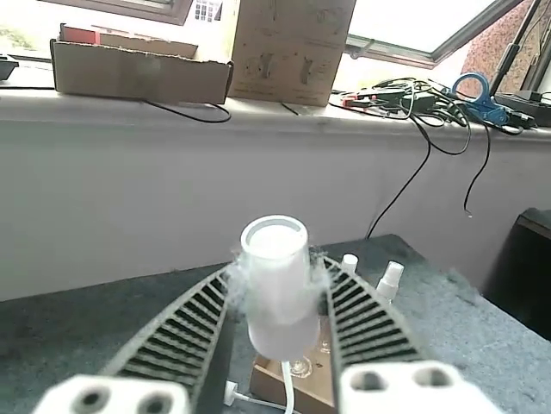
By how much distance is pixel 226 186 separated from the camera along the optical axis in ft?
1.939

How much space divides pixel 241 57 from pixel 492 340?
56.1cm

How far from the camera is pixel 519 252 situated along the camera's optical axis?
3.864 ft

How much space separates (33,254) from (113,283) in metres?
0.117

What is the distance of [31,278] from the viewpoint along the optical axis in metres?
0.505

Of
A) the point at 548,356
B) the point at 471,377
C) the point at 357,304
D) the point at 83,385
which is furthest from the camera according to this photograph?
the point at 548,356

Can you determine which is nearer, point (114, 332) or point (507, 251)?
point (114, 332)

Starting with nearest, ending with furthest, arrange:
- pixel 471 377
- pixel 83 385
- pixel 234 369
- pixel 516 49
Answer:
pixel 83 385
pixel 234 369
pixel 471 377
pixel 516 49

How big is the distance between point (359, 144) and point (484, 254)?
2.272 feet

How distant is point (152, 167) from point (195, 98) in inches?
4.58

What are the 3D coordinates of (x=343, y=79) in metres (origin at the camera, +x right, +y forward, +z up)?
(0.148, 0.846, 0.274)

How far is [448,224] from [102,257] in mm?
792

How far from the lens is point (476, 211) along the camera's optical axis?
3.294 feet

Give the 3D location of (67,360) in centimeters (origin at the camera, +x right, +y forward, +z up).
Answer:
(-23.8, 44.6, -17.7)

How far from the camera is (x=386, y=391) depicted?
74mm

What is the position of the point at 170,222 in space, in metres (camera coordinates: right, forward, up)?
(-0.155, 0.570, -0.024)

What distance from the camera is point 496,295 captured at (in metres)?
1.251

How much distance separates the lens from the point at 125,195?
51.7cm

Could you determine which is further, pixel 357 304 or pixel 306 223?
pixel 306 223

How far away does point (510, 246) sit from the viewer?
1187 mm

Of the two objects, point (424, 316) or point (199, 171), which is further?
point (424, 316)

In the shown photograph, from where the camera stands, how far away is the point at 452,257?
1051 mm

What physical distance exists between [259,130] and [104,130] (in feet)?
0.644
